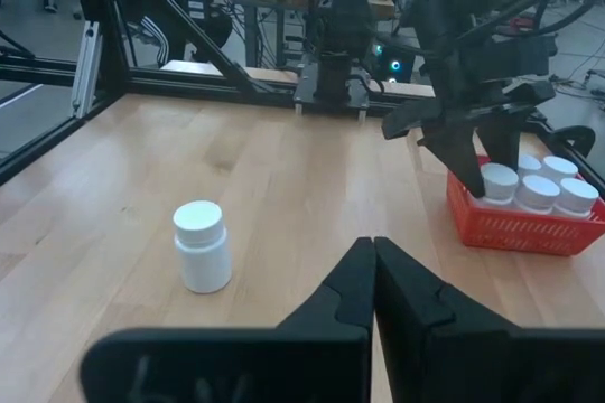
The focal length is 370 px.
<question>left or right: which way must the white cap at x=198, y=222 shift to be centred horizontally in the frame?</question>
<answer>right</answer>
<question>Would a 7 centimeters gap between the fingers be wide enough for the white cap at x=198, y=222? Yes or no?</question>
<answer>Yes.</answer>
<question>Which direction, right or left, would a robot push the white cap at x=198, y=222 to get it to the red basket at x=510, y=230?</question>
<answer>right</answer>
